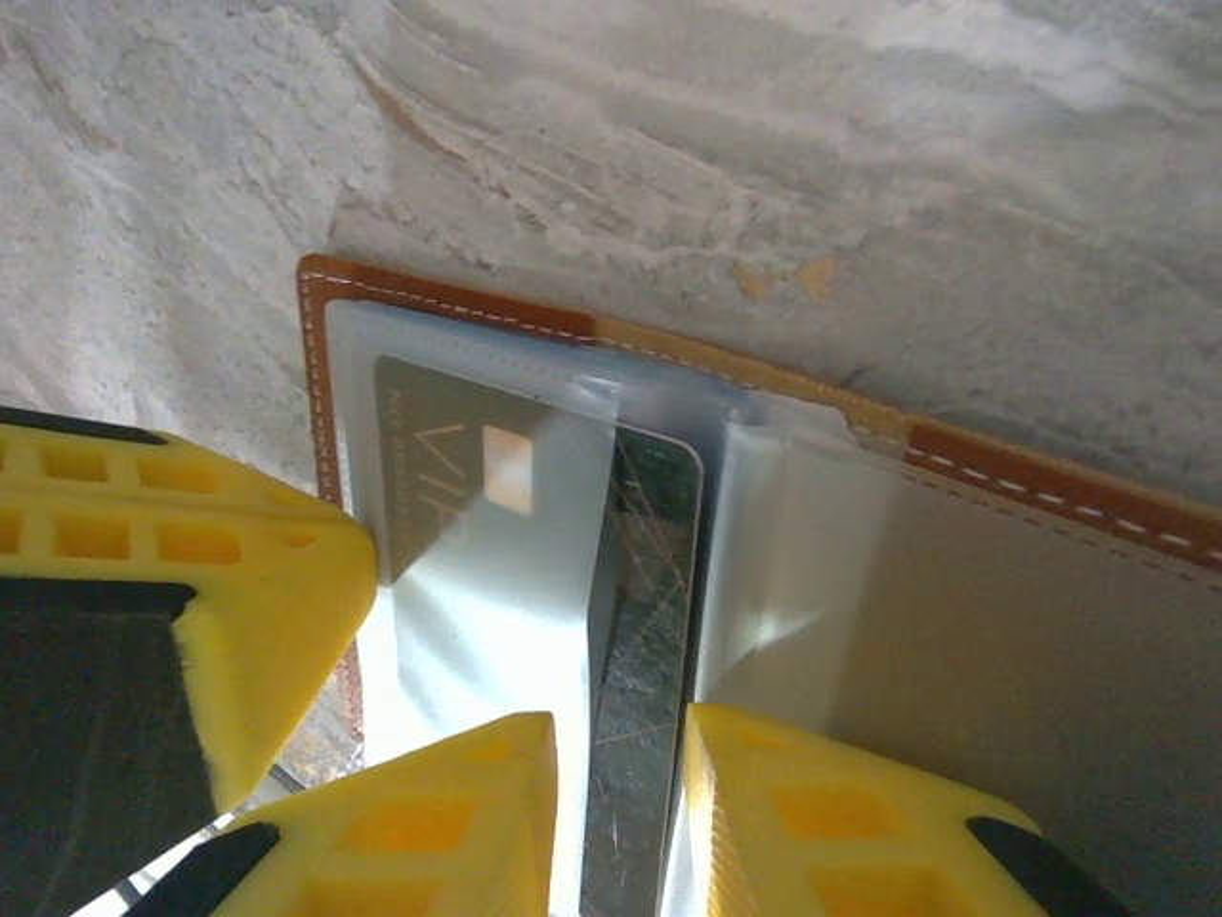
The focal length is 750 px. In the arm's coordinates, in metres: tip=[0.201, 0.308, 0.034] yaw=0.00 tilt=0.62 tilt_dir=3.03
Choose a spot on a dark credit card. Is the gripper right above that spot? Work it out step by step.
Dark credit card: pixel (646, 631)
Spot straight below the gripper: (634, 728)
Offset right in the picture: about 0.002 m
Offset up in the picture: about 0.016 m
Picture right, in the arm's axes = (cos(yaw), sin(yaw)) = (cos(0.00), sin(0.00)) = (1.000, 0.000)
Picture up, in the arm's axes = (-sin(yaw), cos(yaw)) = (0.000, 1.000)
Move = offset right * picture right + offset up * picture up = 0.002 * (1.000, 0.000) + 0.016 * (0.000, 1.000) = (0.002, 0.016) m
New position = tip + move = (0.201, 0.308) + (0.002, 0.016) = (0.203, 0.324) m
Length of the move = sqrt(0.002^2 + 0.016^2) = 0.016 m
Lined up (within 0.02 m)? 0.016 < 0.02, so yes
